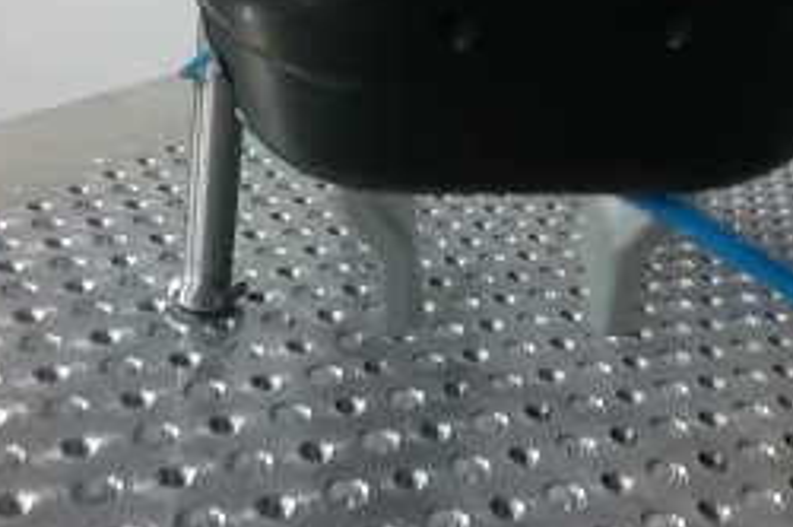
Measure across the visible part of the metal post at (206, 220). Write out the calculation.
Physical size: about 6.0 cm
Endpoints: (206, 71), (206, 312)
Size in the image = 312 - 71 = 241 px
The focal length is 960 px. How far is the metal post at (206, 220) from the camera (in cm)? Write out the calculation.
Distance from the camera = focal length * physical size / size in the image = 960 * 6.0 / 241 = 23.9 cm
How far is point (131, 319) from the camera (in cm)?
23.3
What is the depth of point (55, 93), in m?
1.315
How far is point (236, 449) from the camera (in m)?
0.191
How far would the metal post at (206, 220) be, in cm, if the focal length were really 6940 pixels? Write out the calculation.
Distance from the camera = focal length * physical size / size in the image = 6940 * 6.0 / 241 = 172.8 cm
